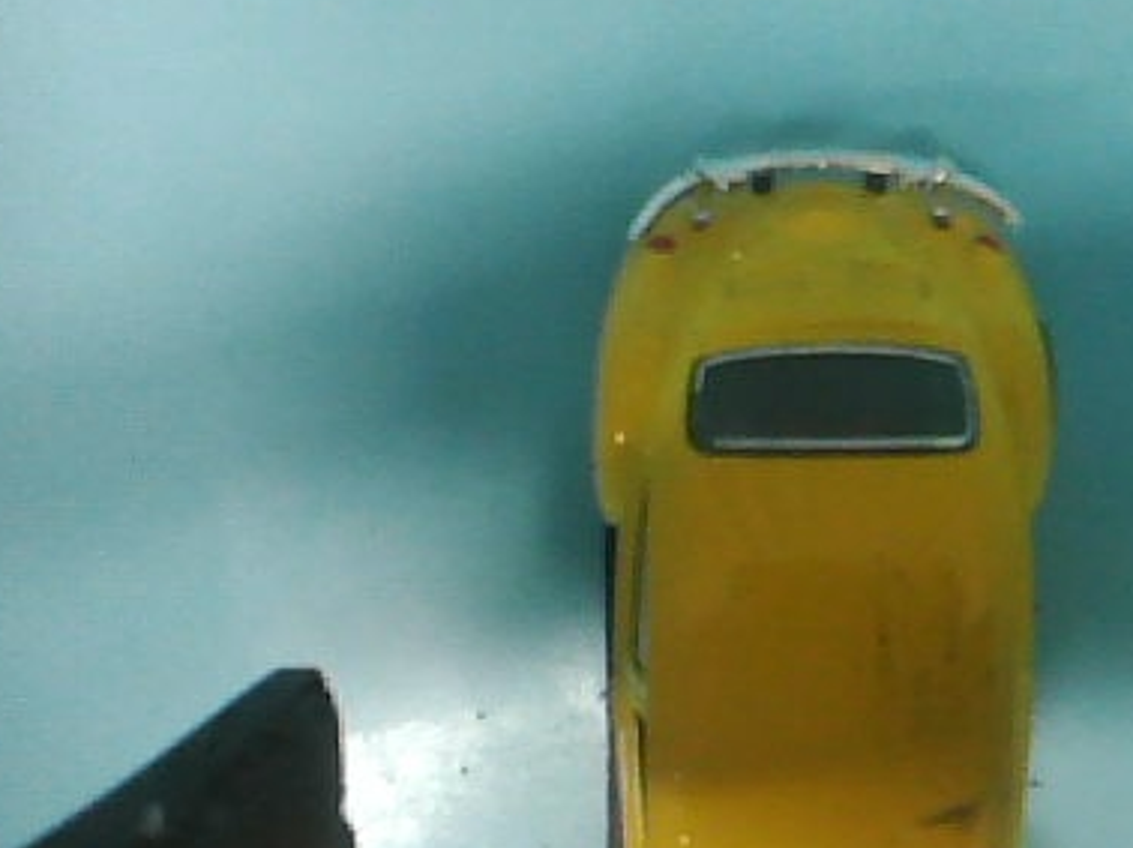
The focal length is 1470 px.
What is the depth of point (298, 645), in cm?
16.3
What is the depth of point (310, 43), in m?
0.15
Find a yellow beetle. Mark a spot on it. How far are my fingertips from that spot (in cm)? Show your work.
Where the fingertips would meet: pixel (766, 839), depth: about 11.6 cm
Yellow beetle: pixel (816, 693), depth: about 12.2 cm
Forward = object depth - fingertip depth = 12.2 - 11.6 = 0.6 cm
Right of the fingertips: about 0.4 cm
Down from the fingertips: about -1.0 cm
Distance = sqrt(forward^2 + right^2 + down^2) = sqrt(0.6^2 + 0.4^2 + (-1.0)^2) = 1.2 cm
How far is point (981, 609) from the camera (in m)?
0.12
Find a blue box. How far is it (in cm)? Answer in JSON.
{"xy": [262, 124], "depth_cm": 15.4}
